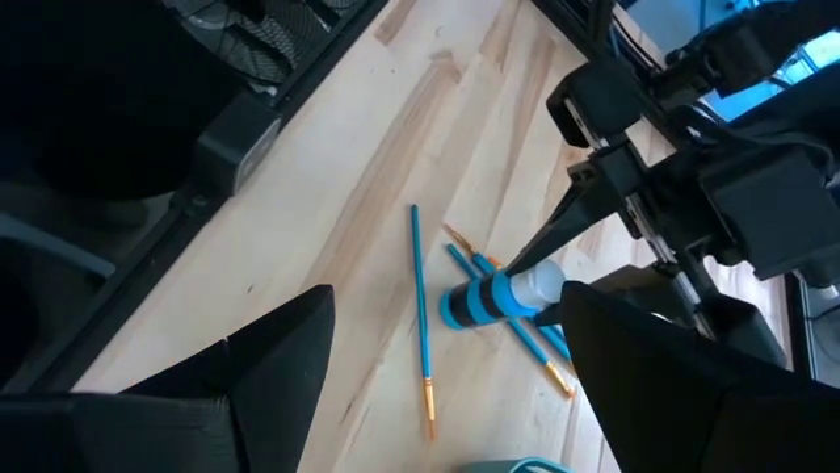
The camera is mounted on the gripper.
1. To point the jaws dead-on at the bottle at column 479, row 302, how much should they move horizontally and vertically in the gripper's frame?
right by 2.9cm; down by 8.6cm
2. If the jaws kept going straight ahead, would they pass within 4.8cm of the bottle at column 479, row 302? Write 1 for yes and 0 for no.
0
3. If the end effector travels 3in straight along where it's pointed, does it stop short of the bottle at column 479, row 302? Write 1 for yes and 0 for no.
1
